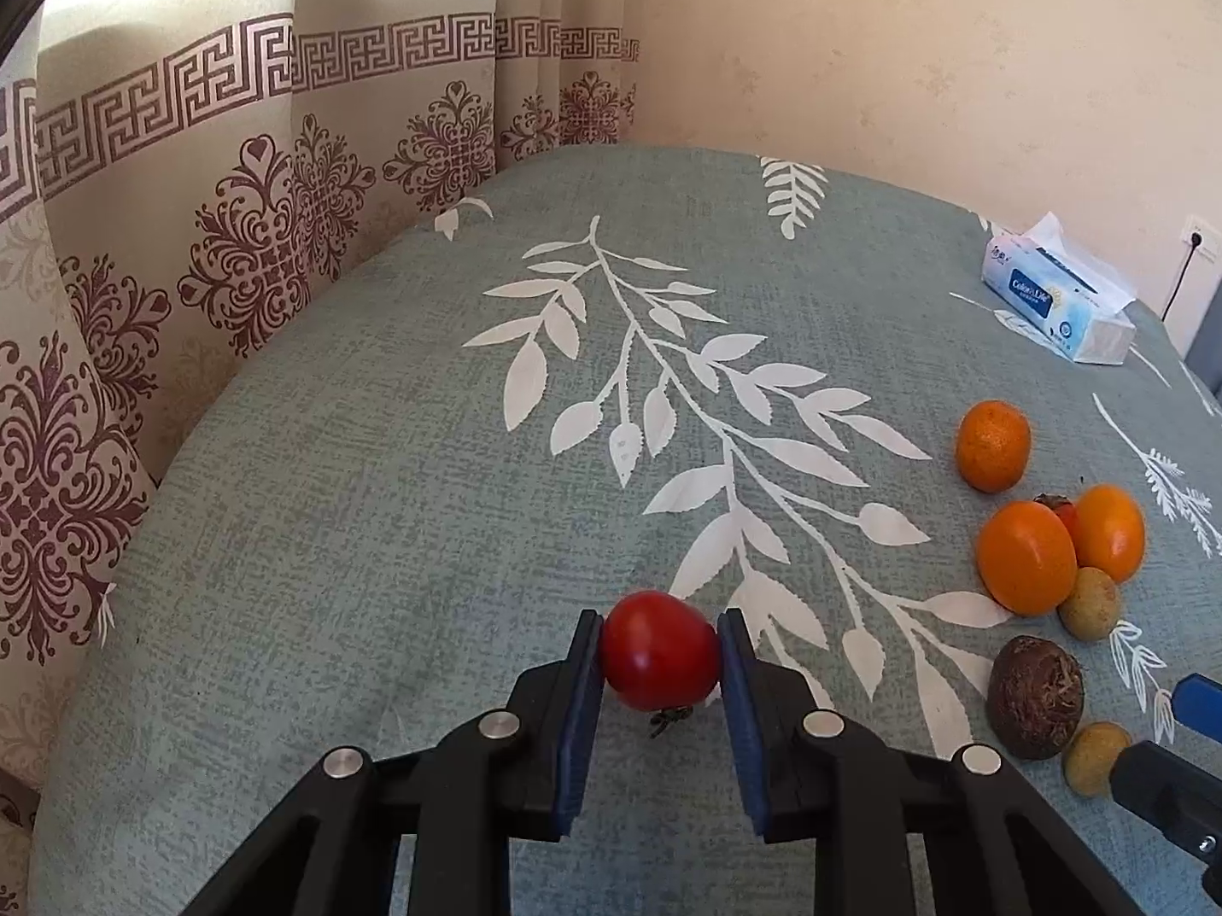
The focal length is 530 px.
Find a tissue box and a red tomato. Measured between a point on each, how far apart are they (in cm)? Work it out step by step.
Tissue box: pixel (1081, 318), depth: about 27.2 cm
Red tomato: pixel (658, 650), depth: about 10.5 cm
Offset in the image plane: about 34.0 cm
Depth offset = 27.2 - 10.5 = 16.7 cm
Distance = sqrt(offset in the image plane^2 + depth offset^2) = sqrt(34.0^2 + 16.7^2) = 37.9 cm
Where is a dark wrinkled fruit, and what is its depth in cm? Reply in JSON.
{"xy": [1038, 680], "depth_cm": 11.9}
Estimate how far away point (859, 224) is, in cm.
38.0
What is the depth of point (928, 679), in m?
0.14
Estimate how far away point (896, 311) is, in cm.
28.7
